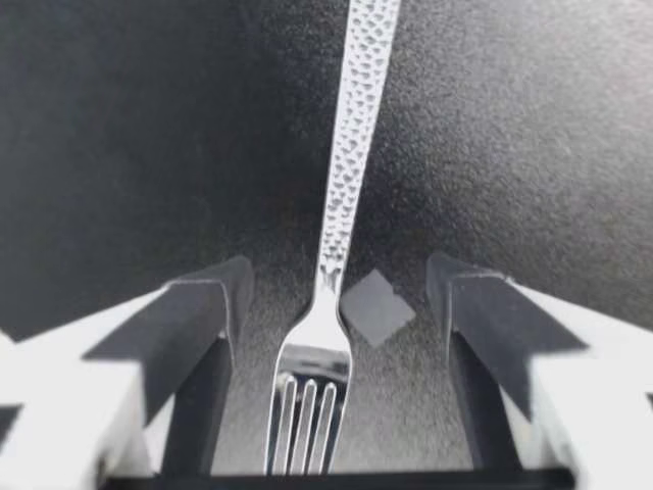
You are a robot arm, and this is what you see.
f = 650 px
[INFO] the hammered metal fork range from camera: 20cm
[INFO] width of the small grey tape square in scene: 2cm
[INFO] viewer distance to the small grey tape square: 21cm
